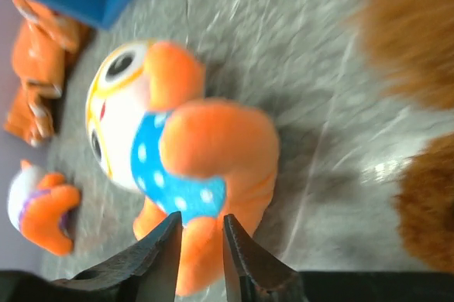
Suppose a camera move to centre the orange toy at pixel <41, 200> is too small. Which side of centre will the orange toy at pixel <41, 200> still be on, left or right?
left
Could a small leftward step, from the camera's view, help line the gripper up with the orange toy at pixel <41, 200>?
yes
